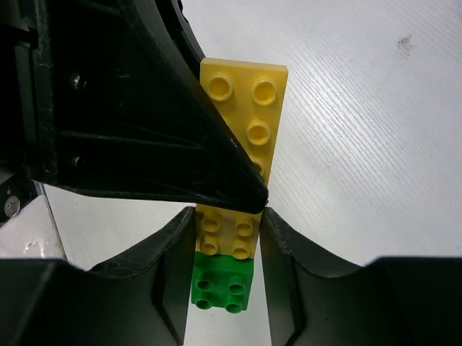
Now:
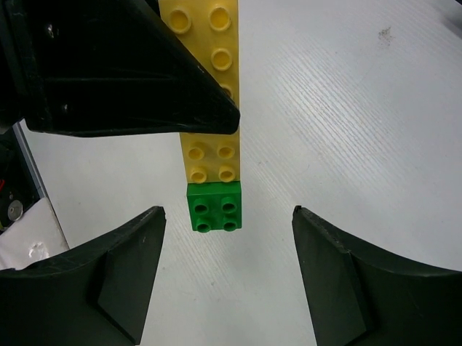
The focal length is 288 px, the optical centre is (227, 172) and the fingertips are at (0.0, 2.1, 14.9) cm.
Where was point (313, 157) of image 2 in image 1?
[321, 170]
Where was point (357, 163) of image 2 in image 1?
[367, 180]
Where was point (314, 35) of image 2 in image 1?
[328, 40]
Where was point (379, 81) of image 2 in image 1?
[396, 93]
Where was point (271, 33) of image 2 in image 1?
[282, 37]
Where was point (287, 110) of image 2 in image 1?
[295, 119]
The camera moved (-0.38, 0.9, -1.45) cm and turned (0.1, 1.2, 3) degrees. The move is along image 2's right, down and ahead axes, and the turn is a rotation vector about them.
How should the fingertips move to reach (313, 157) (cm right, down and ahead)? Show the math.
In image 1: (321, 170)
Lens distortion: small
With the camera's turn undone = (321, 170) rotated by (-0.1, -1.2, -3) degrees = (314, 166)
Shift in y = 166 - 157 = 9 px, too small to triangulate
Estimated depth ~ 28.3 cm
Right of the camera = (x - centre x) * depth / focal length = (313 - 227) * 28.3 / 288 = 8.5 cm
Down from the camera = (y - centre y) * depth / focal length = (157 - 172) * 28.3 / 288 = -1.5 cm
Offset = (right, down, depth) - fingertips = (8.5, -1.5, 28.3) - (0.0, 2.1, 14.9) = (8.5, -3.6, 13.4) cm
Is that point where the fingertips would close? no
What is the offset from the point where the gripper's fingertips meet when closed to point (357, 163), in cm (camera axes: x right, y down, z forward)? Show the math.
In image 1: (367, 180)
Lens distortion: small
With the camera's turn undone = (367, 180) rotated by (-0.1, -1.2, -3) degrees = (360, 173)
Shift in y = 173 - 163 = 10 px
Pixels from centre = 173 - 172 = 1 px
Depth = (focal length * move down - pixels from centre * move ahead) / shift = (288 * 0.9 - 1 * (-1.45)) / 10 = (259.2 - (-1.45)) / 10 = 260.65 / 10 = 26.1 cm
Right of the camera ~ 11.9 cm
Down from the camera ~ -0.8 cm
Offset = (right, down, depth) - fingertips = (11.9, -0.8, 26.1) - (0.0, 2.1, 14.9) = (11.9, -2.9, 11.2) cm
Is that point where the fingertips would close? no
